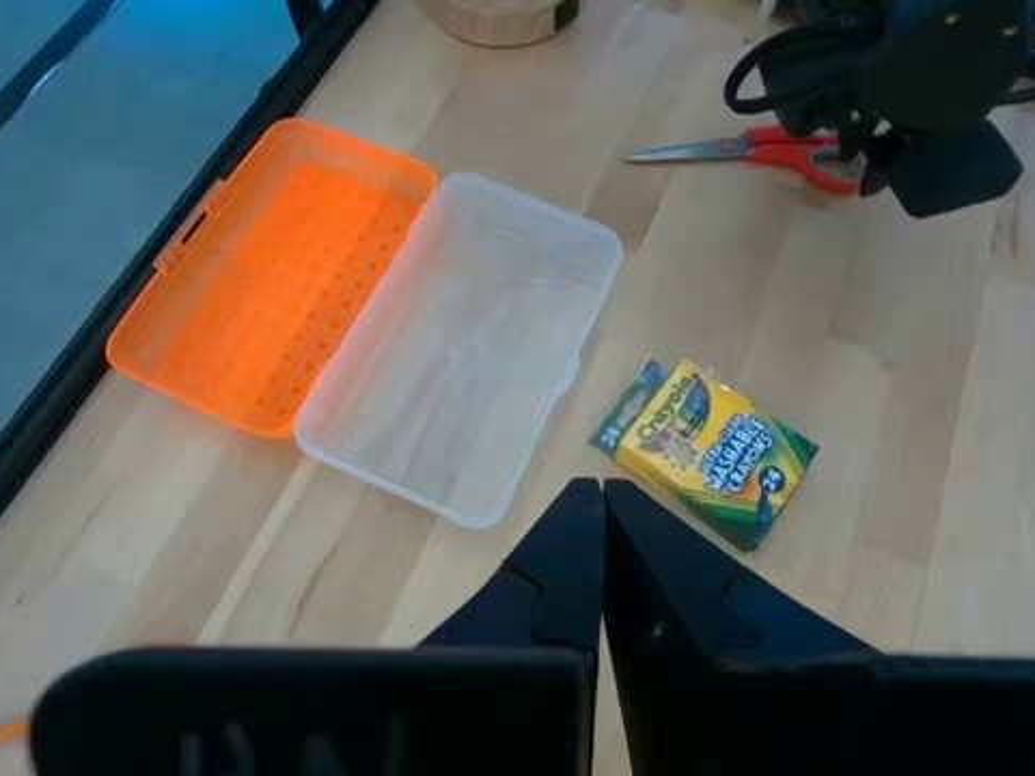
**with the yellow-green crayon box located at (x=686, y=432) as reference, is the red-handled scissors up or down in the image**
up

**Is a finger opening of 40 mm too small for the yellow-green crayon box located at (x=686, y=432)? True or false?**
true

